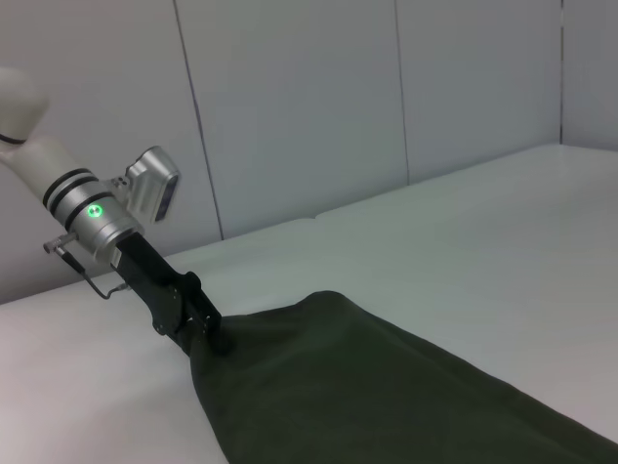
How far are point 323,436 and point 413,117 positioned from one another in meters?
0.769

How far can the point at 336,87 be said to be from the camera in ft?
3.394

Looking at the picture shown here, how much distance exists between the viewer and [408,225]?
36.87 inches

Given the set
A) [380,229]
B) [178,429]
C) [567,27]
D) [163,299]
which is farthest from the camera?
[567,27]

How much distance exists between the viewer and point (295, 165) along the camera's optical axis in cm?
104.4

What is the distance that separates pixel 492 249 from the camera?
78.9 cm

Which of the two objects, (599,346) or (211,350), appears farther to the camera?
(211,350)

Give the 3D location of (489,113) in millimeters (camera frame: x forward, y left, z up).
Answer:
(1192, -363, 237)

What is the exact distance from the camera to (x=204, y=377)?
58.7 centimetres

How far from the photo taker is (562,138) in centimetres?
126.4

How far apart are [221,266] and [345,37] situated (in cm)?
44.8

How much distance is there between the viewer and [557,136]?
1.275m

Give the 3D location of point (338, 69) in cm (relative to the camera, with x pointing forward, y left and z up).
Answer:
(102.6, -5.1, 28.0)

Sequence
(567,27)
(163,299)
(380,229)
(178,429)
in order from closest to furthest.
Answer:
(178,429), (163,299), (380,229), (567,27)

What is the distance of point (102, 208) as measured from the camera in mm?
605

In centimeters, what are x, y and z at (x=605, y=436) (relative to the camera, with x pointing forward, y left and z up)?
(43.0, -21.5, -14.8)

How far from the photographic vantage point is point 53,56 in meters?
0.839

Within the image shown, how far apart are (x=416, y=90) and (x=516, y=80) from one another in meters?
0.238

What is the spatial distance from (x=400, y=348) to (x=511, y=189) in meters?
0.549

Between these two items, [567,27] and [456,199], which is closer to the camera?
[456,199]

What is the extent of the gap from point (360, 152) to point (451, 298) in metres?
0.480

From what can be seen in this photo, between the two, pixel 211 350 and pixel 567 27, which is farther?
pixel 567 27

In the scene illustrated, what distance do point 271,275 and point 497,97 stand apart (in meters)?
0.652
